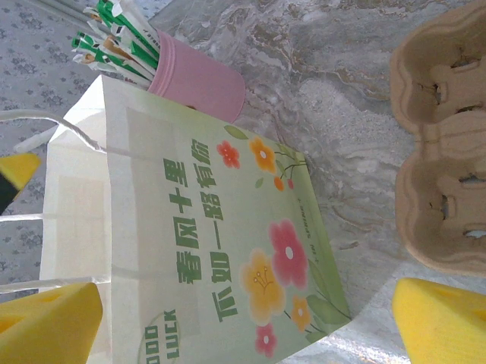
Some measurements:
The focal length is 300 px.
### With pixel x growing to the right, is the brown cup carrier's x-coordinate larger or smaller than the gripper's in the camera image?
Larger.

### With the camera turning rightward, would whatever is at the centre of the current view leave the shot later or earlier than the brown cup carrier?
Earlier.

